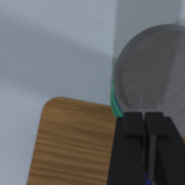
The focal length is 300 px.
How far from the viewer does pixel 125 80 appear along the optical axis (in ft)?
0.435

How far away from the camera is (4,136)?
0.880 feet

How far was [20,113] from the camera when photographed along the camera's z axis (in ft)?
0.884

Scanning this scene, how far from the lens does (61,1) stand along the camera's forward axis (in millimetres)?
277
